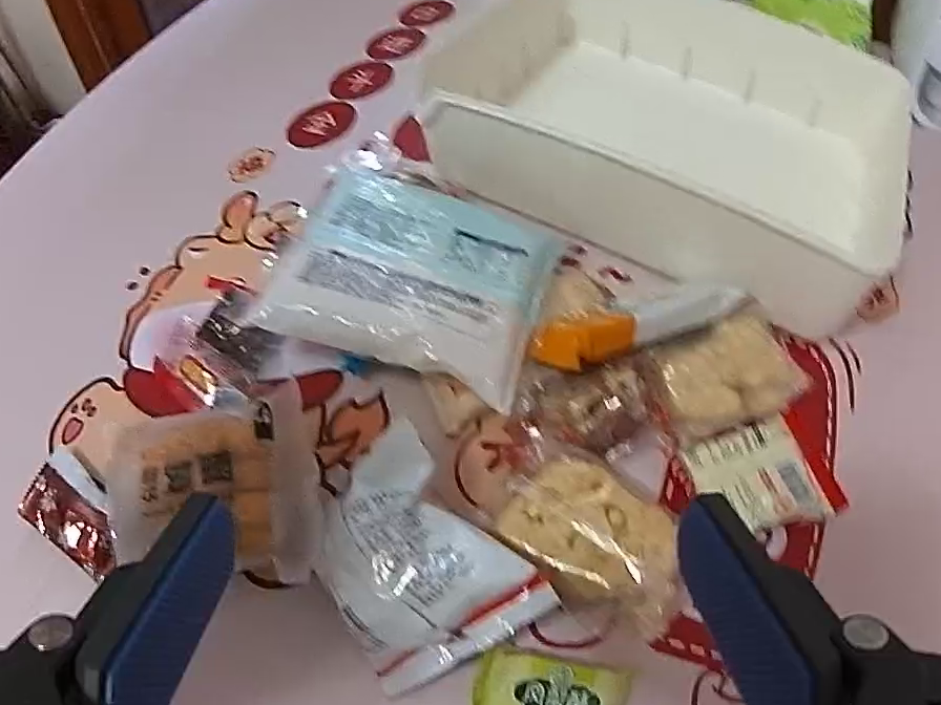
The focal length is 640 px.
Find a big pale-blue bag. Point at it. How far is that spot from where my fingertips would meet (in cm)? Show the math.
Where the fingertips would meet: at (461, 501), depth: about 12.9 cm
Big pale-blue bag: at (418, 280), depth: about 33.2 cm
Forward = object depth - fingertip depth = 33.2 - 12.9 = 20.3 cm
Right of the fingertips: about -2.1 cm
Down from the fingertips: about -5.9 cm
Total distance = sqrt(forward^2 + right^2 + down^2) = sqrt(20.3^2 + (-2.1)^2 + (-5.9)^2) = 21.2 cm
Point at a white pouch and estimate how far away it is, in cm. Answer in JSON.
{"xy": [423, 574], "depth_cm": 24.3}
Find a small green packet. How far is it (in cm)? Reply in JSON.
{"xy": [549, 700], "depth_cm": 24.1}
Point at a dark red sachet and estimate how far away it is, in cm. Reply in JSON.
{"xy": [66, 516], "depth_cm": 30.0}
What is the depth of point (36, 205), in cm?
47.8
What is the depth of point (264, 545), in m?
0.270
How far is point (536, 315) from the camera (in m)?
0.344
